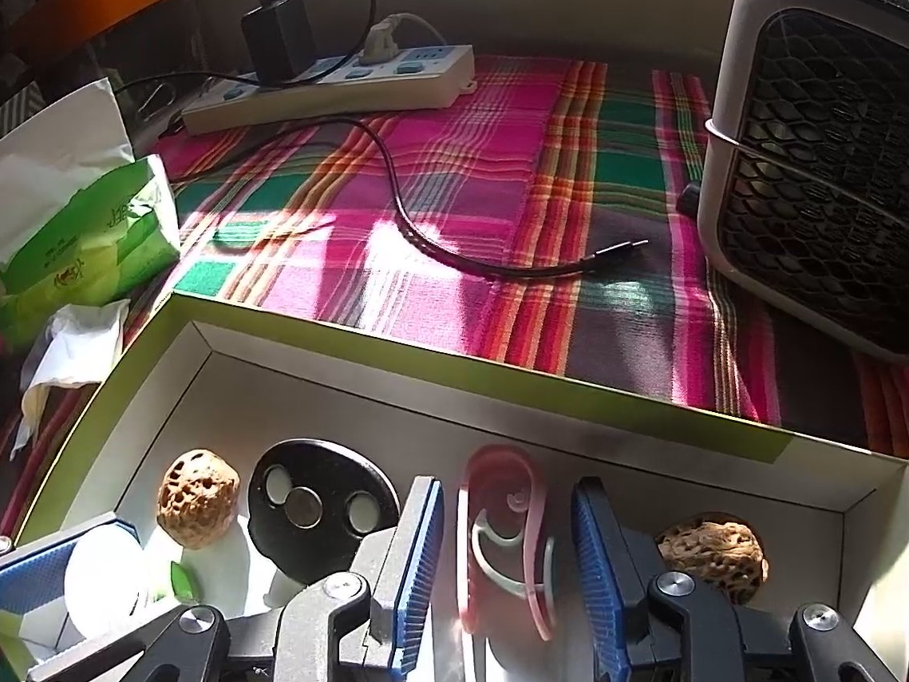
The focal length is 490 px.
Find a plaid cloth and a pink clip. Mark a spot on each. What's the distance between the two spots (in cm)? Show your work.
Plaid cloth: pixel (561, 162), depth ~ 24.5 cm
Pink clip: pixel (503, 489), depth ~ 12.0 cm
Offset across the image ~ 14.3 cm
Depth offset = 24.5 - 12.0 = 12.5 cm
Total distance = sqrt(offset across the image**2 + depth offset**2) = sqrt(14.3**2 + 12.5**2) = 19.0 cm
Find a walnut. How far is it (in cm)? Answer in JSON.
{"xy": [716, 548], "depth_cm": 9.6}
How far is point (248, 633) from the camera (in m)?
0.070
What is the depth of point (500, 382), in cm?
12.5
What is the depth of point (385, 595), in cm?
7.8
